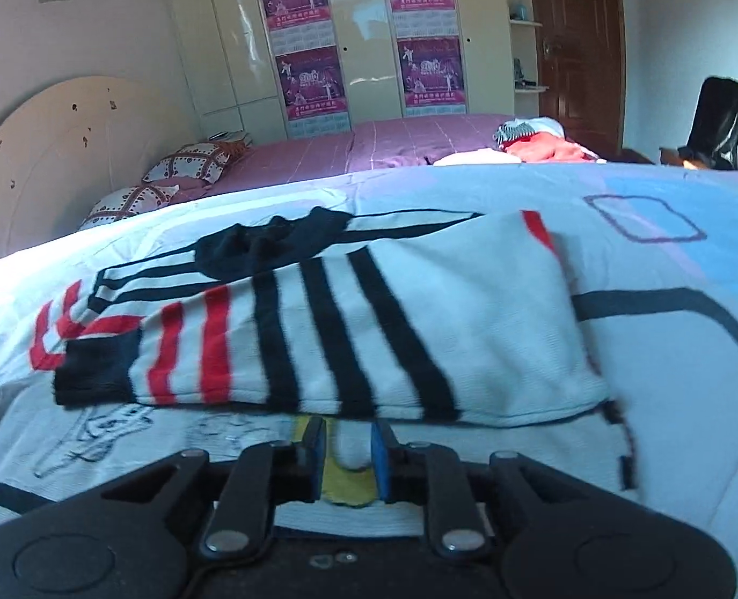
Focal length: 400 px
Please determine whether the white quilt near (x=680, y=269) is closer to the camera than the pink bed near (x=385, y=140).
yes
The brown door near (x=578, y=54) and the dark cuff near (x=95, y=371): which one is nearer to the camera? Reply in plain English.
Pretty sure it's the dark cuff.
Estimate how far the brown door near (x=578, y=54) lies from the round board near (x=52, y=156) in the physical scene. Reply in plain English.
My estimate is 3.465 metres.
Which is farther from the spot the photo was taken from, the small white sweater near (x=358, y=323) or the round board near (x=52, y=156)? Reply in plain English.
The round board, by depth.
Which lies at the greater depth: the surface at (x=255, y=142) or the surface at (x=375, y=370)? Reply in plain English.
My answer is the surface at (x=255, y=142).
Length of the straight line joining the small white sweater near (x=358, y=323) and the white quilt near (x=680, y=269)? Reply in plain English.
Roughly 0.270 metres in a straight line.
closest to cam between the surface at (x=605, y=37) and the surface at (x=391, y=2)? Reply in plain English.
Pretty sure it's the surface at (x=391, y=2).
